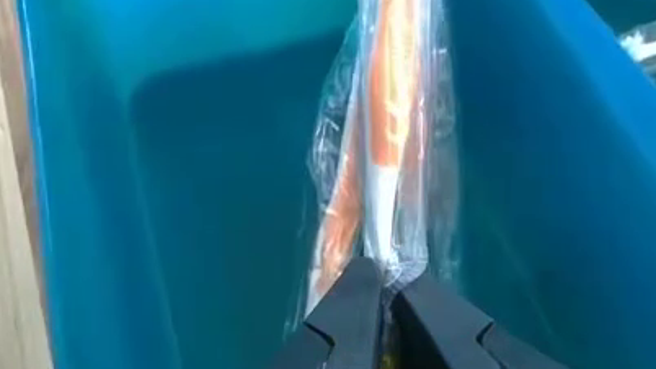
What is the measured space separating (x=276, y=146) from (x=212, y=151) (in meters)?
0.022

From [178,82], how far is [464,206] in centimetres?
11.2

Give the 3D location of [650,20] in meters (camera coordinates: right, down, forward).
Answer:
(0.129, -0.066, 0.206)

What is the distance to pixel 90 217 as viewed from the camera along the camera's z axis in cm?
12.5

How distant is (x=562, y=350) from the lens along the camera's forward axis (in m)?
0.145

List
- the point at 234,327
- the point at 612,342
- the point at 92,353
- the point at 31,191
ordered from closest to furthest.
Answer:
the point at 92,353 < the point at 612,342 < the point at 234,327 < the point at 31,191

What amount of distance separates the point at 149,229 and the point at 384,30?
93 mm

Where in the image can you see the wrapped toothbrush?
[379, 253]

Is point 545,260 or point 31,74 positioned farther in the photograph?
point 545,260

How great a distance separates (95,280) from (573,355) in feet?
0.408

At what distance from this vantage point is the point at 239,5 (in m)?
0.188

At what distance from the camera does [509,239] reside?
0.159 metres

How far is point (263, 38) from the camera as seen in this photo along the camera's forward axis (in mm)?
200

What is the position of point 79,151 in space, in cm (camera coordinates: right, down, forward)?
(-6.1, -0.8, 13.1)

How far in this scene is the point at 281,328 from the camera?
0.151 metres

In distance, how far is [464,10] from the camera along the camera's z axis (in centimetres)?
15.4

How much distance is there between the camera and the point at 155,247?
0.535 feet

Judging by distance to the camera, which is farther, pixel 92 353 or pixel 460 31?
pixel 460 31
